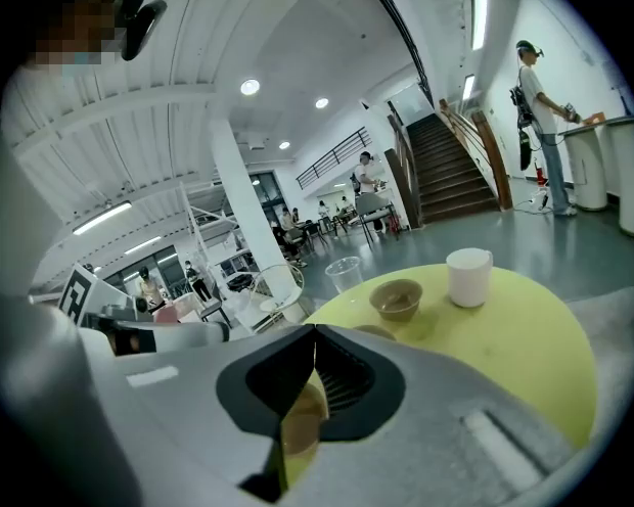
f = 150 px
> Distance from the point at <409, 182> to the point at <271, 249>? I need it in meters. Reply in plain English.
I get 2.46m.
> How far is the point at <316, 128> located from the point at <352, 124>? I need it in meters. Reply in plain English.
approx 1.75m
> Does the point at <280, 307> lie farther from the camera than the point at <316, 108>? Write 1 for yes and 0 for no.
0
> Which of the point at <409, 182> and the point at <316, 128> is at the front, depth-wise? Reply in plain English.
Should be the point at <409, 182>.
> Please compute the straight-line distance between the point at <308, 104> and the point at <280, 307>. I need it in meters. Reply in plain English.
About 7.10m.
> Camera-to-point at <271, 249> range? I need it in meters. Reply in plain English.
Maybe 1.72m.
